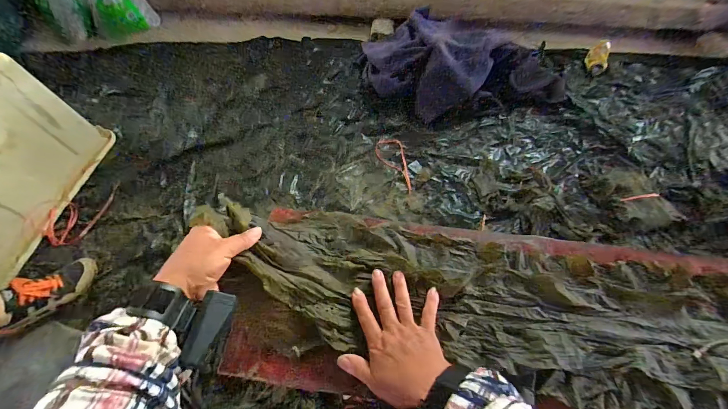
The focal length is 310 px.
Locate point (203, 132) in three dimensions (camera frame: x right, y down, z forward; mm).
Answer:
(-590, -264, 1144)

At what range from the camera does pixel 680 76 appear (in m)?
1.325

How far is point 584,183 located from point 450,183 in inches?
17.17

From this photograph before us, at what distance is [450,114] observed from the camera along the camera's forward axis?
1.162 m

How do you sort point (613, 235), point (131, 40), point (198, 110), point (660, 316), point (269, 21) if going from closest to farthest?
point (660, 316) → point (613, 235) → point (198, 110) → point (131, 40) → point (269, 21)

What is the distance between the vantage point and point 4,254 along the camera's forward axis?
0.878 meters

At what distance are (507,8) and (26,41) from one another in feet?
7.806

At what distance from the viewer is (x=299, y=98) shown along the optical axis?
1.270 metres

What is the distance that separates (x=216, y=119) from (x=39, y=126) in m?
0.483

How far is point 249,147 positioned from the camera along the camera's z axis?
1.104 m

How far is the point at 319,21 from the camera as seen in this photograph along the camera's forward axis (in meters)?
1.695

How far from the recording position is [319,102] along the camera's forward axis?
1250 mm

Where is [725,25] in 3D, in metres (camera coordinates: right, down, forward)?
(1.735, -0.862, 1.499)

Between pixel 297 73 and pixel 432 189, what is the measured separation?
0.800 meters

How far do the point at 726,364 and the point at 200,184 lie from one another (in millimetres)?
1213

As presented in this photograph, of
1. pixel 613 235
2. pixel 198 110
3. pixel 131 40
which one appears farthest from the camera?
pixel 131 40

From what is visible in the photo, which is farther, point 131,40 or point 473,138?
point 131,40

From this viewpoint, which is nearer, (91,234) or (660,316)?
(660,316)

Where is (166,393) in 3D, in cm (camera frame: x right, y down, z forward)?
(-16.1, 15.4, 25.4)

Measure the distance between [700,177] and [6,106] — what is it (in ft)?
6.804

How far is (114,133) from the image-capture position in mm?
1159

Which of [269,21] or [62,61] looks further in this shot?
[269,21]

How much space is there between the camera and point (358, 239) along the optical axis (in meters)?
0.490
